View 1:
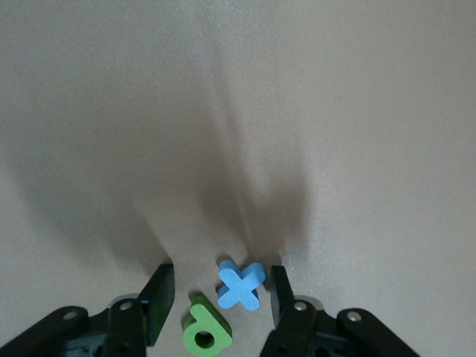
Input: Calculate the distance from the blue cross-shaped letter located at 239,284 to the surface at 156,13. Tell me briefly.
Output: Approximately 13.0 centimetres.
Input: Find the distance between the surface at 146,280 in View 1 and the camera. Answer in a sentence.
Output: I'd estimate 15.0 centimetres.
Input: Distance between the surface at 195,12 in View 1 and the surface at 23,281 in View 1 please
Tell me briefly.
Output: 15.6 centimetres or so.
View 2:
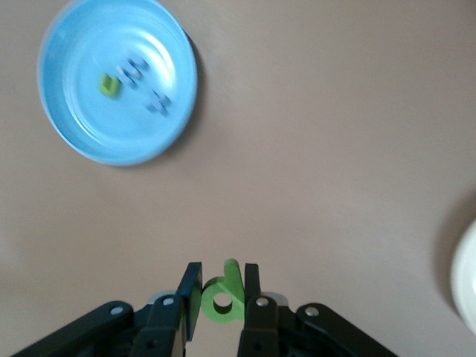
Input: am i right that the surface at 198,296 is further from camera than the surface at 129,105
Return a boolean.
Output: false
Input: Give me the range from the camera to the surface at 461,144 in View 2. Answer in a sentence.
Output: It's 31.4 centimetres away.
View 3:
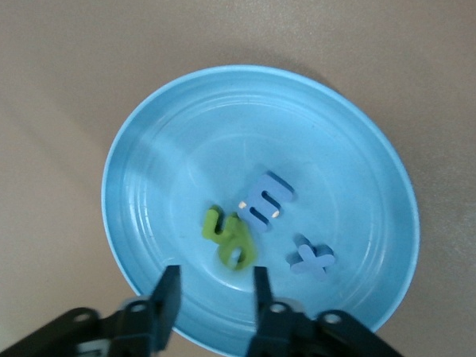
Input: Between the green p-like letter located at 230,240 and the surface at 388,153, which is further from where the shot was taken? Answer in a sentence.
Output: The green p-like letter located at 230,240 sits farther back.
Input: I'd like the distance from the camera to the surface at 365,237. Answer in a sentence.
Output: It's roughly 18.5 centimetres from the lens.
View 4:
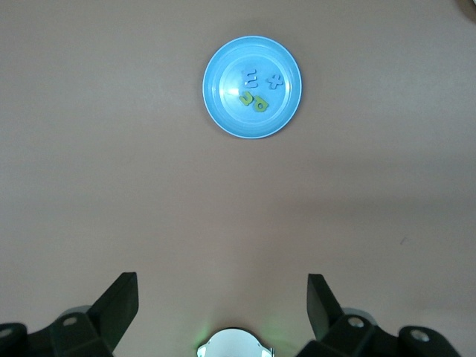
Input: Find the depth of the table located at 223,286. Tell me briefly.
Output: Depth: 70.1 centimetres.
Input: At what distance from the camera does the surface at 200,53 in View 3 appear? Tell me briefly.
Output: Maybe 19.0 centimetres.
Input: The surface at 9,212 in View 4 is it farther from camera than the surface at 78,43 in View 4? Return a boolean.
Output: true
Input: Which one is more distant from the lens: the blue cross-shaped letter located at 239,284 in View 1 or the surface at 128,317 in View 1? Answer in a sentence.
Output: The blue cross-shaped letter located at 239,284 in View 1 lies farther out.
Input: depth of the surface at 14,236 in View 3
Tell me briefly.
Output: 28.3 centimetres or so.
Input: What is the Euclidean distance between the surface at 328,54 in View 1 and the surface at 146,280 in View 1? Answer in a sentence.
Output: My estimate is 14.1 centimetres.
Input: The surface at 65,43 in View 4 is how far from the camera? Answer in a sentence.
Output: The camera is 60.4 centimetres from the surface at 65,43 in View 4.
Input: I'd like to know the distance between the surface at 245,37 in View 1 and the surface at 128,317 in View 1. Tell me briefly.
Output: Around 12.2 centimetres.
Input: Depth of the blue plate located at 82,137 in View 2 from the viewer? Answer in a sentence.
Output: The blue plate located at 82,137 in View 2 sits about 36.1 centimetres away.
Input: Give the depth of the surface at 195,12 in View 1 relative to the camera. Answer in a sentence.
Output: Its depth is about 12.1 centimetres.
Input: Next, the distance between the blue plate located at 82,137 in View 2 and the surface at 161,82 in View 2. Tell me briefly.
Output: Around 12.4 centimetres, point to point.
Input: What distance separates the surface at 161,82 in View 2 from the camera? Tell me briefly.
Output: About 34.8 centimetres.
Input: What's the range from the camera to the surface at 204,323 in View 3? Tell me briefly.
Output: 23.1 centimetres.
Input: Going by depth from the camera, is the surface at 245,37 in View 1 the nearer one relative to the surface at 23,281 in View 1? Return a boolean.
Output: true
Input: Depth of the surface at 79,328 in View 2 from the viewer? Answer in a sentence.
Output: The camera is 9.9 centimetres from the surface at 79,328 in View 2.
